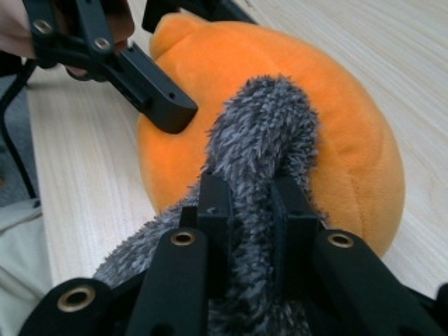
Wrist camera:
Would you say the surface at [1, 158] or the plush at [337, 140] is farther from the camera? The surface at [1, 158]
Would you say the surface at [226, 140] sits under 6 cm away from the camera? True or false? False
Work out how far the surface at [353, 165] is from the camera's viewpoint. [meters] Around 0.100 m
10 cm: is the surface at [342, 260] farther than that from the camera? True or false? False
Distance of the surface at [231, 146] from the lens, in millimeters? Around 93 mm
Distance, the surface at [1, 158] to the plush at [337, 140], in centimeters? Around 140.6 cm
